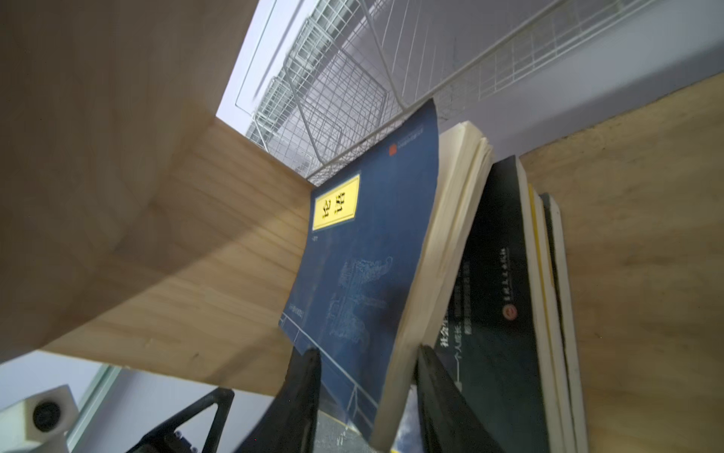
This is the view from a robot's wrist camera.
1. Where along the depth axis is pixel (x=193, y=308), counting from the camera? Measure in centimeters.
20.6 centimeters.
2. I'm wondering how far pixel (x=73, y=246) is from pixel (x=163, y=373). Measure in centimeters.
10.9 centimeters.
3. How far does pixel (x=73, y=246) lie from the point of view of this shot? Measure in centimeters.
13.0 centimeters.
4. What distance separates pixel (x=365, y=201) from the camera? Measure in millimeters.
162 millimeters.
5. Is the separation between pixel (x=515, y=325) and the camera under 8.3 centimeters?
No.
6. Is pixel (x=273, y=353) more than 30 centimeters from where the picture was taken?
No.
